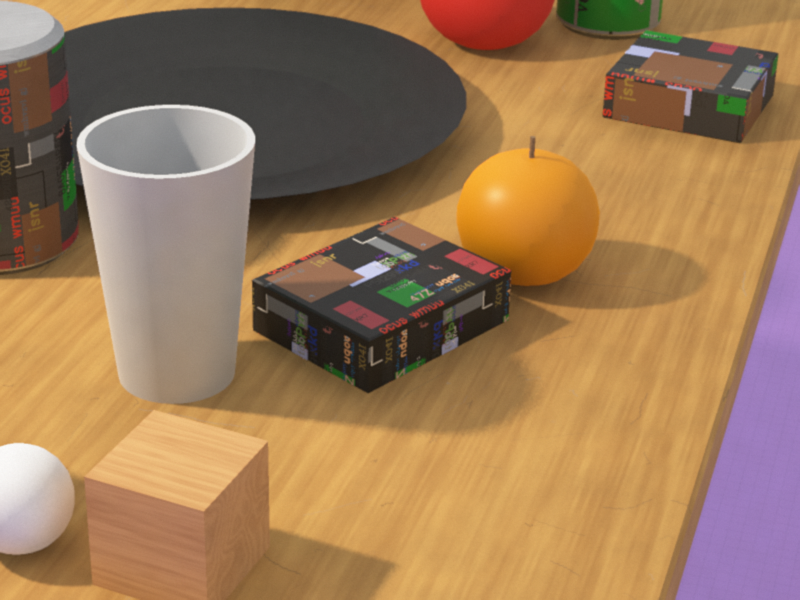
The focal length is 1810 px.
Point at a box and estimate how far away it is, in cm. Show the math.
Location: (690, 86)
Edge pixels: (607, 72), (769, 99)
Span in the image = √((769 - 607)² + (99 - 72)²) = 164 px
Real span ≈ 9.7 cm
Distance from the camera = focal length · real span / span in the image = 1810 · 9.7 / 164 = 107.1 cm
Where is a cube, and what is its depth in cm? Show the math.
Location: (178, 510)
Edge pixels: (86, 505), (268, 505)
Span in the image = 268 - 86 = 182 px
Real span ≈ 6.6 cm
Distance from the camera = focal length · real span / span in the image = 1810 · 6.6 / 182 = 65.6 cm
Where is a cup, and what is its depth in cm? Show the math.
Location: (170, 243)
Edge pixels: (166, 105), (166, 403)
Span in the image = 403 - 105 = 298 px
Real span ≈ 12.3 cm
Distance from the camera = focal length · real span / span in the image = 1810 · 12.3 / 298 = 74.7 cm
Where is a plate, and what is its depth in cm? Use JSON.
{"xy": [276, 82], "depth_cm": 103.8}
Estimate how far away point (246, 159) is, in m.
0.706
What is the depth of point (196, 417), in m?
0.738
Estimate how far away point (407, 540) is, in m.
0.669
